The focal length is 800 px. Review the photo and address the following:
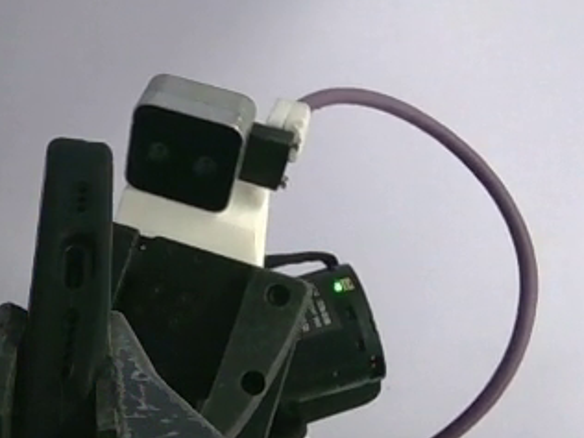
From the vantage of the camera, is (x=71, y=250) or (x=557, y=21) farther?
(x=557, y=21)

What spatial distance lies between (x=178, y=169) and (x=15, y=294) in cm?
59.8

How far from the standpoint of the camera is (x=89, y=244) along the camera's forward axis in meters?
0.13

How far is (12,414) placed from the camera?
10.1cm

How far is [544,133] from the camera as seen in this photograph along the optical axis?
89.9cm

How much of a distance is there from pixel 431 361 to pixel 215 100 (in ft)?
2.17

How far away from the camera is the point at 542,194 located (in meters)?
0.90

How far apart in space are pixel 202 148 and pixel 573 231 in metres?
0.70

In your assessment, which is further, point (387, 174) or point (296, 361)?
point (387, 174)

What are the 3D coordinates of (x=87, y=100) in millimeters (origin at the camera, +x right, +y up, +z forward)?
(-214, 125, 818)

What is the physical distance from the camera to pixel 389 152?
87.2 cm

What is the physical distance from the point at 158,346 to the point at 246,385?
0.03 metres

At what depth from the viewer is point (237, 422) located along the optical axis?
0.817 feet

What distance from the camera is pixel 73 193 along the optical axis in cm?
13.2

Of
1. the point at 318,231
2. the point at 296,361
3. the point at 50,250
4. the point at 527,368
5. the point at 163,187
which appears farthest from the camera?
the point at 527,368

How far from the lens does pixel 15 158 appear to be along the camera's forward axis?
0.81 metres

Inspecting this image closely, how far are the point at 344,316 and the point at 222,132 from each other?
0.12 meters

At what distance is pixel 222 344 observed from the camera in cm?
27.0

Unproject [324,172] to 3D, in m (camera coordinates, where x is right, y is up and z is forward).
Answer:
(0.029, 0.048, 0.862)

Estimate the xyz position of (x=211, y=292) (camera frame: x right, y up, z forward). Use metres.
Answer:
(-0.029, -0.026, 0.279)

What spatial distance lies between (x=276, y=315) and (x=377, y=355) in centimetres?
11.4

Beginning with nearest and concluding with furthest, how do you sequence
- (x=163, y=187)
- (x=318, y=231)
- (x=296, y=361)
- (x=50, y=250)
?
(x=50, y=250) → (x=163, y=187) → (x=296, y=361) → (x=318, y=231)
